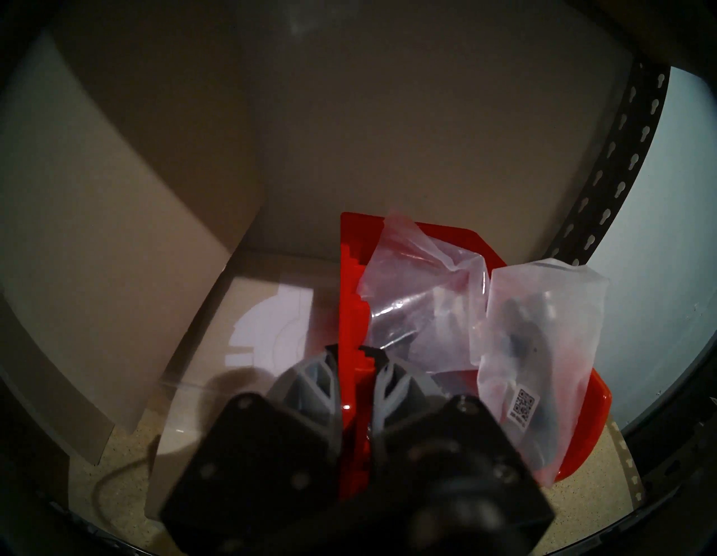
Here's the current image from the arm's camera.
[request] Pixel (x=475, y=94) and pixel (x=307, y=195): which of them is farther from the lens?
[reply] Pixel (x=307, y=195) is deeper.
[request] Pixel (x=202, y=60) and pixel (x=561, y=47): which of them is farther from the lens?
[reply] Pixel (x=561, y=47) is deeper.
[request] Pixel (x=329, y=106) and pixel (x=162, y=282): which of them is farther from the lens?
[reply] Pixel (x=329, y=106) is deeper.
[request] Please determine how far apart pixel (x=162, y=282) and pixel (x=307, y=195) are. Answer in millimetres.
[reply] Just about 234 mm.
[request] Estimate how far from the lens pixel (x=604, y=368) is. Answer in millimetres.
[reply] 549 mm or so.
